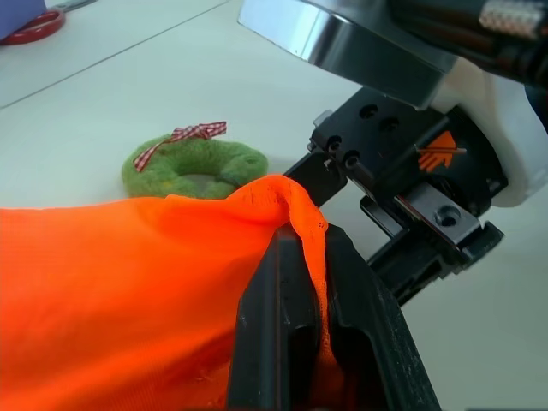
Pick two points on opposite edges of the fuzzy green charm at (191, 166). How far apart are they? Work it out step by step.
True span ≈ 8.2 cm
Edge pixels: (123, 165), (266, 168)
Span in pixels = √((266 − 123)² + (168 − 165)²) = 143 px
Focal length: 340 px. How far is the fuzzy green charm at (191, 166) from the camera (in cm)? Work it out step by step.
Depth = focal length × true span / span in pixels = 340 × 8.2 / 143 = 19.5 cm
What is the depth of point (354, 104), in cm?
11.5
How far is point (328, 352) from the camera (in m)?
0.063
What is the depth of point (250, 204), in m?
0.107
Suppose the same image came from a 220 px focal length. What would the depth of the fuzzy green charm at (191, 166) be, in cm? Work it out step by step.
Depth = focal length × true span / span in pixels = 220 × 8.2 / 143 = 12.6 cm
